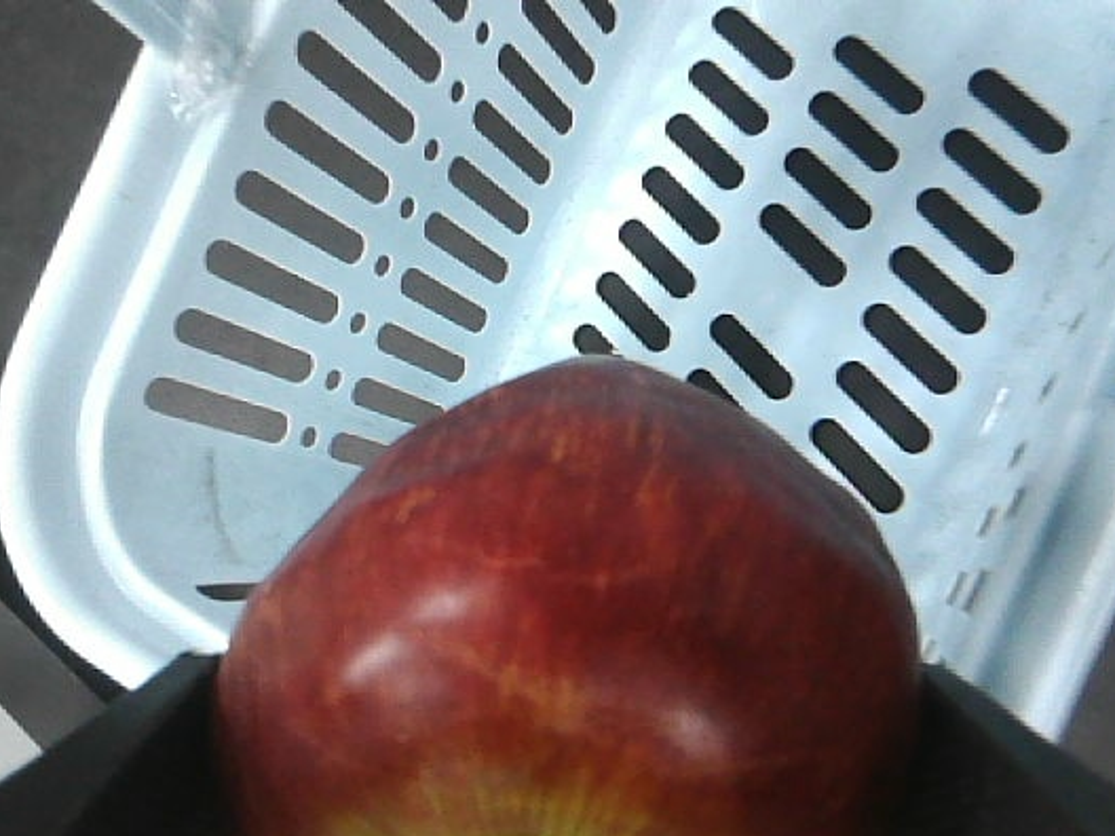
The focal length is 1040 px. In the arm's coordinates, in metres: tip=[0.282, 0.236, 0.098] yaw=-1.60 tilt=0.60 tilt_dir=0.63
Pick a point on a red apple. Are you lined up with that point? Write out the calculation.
Red apple: at (569, 676)
Going straight down, the gripper lands at: (574, 745)
Gap right in the image ≈ 0.011 m
Gap up in the image ≈ 0.010 m
Image right, in the arm's axes = (cos(yaw), sin(yaw)) = (cos(-1.60), sin(-1.60)) = (-0.029, -1.000)
Image up, in the arm's axes = (-sin(yaw), cos(yaw)) = (1.000, -0.029)
Move = gap right · image right + gap up · image up = 0.011 · (-0.029, -1.000) + 0.010 · (1.000, -0.029) = (0.010, -0.011) m
Goal = tip + move = (0.282, 0.236) + (0.010, -0.011) = (0.292, 0.225) m
Distance to move = √(0.010² + (-0.011)²) = 0.015 m
Lined up (within 0.02 m)? 0.015 < 0.02, so yes
